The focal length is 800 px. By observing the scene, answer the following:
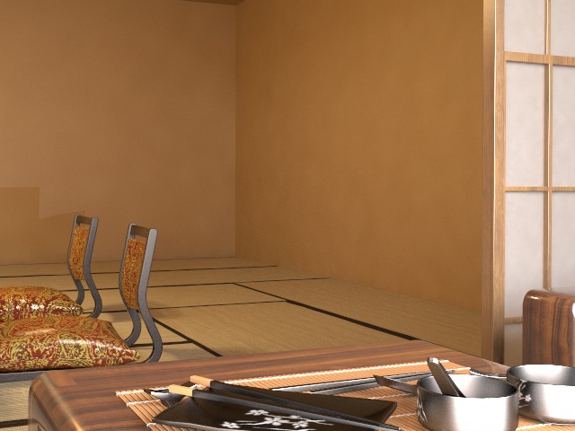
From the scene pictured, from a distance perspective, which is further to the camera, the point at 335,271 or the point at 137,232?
the point at 335,271

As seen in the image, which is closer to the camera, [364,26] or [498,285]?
[498,285]

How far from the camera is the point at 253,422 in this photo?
0.68 m

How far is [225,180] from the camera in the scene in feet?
25.8

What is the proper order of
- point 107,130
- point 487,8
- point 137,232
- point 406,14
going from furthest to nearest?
point 107,130
point 406,14
point 137,232
point 487,8

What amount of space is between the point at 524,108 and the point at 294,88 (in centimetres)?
370

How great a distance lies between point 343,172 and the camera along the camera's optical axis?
5.97 metres

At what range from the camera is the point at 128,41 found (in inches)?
290

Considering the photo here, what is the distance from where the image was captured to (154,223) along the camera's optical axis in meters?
7.55

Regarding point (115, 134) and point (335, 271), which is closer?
point (335, 271)

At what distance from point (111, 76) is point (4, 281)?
2.41 m

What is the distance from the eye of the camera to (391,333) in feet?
12.7

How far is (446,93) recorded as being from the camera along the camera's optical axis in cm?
484

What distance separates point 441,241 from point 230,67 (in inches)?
144

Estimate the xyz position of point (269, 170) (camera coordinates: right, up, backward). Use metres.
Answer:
(-0.17, 0.41, -7.17)

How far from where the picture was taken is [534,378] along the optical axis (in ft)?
2.56

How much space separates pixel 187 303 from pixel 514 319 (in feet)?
10.3

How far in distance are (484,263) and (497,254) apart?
38 mm

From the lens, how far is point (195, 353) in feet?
11.1

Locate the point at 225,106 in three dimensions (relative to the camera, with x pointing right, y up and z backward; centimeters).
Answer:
(-62, 108, -782)

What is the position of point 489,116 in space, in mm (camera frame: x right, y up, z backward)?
(446, 220, -1787)

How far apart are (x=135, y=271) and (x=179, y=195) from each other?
4440 millimetres

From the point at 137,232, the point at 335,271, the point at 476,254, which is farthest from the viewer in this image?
the point at 335,271
